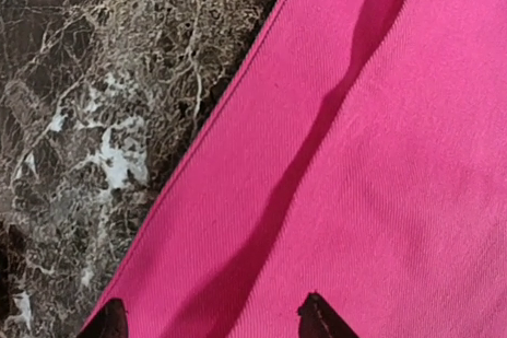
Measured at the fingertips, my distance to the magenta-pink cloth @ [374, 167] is 10.5 centimetres.
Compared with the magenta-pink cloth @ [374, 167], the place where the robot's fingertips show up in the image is lower.
